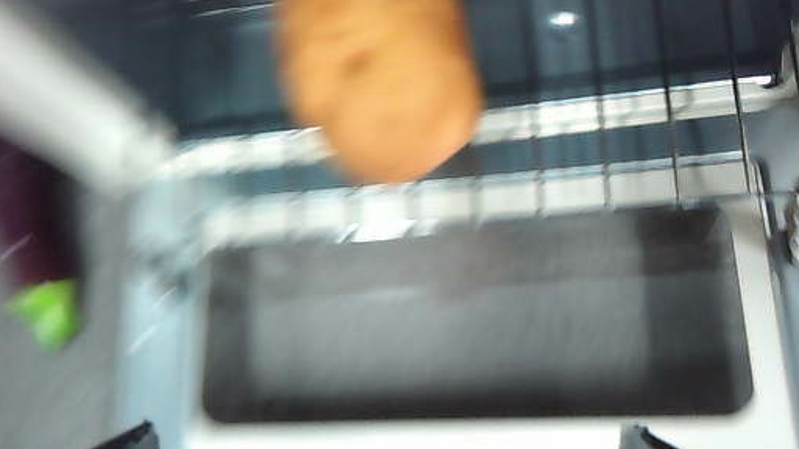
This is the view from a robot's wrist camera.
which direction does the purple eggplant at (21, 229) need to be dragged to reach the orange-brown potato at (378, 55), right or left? Right
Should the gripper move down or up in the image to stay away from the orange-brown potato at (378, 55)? Down
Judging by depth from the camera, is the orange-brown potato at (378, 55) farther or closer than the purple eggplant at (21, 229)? Closer
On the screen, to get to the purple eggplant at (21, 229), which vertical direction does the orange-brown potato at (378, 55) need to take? Down
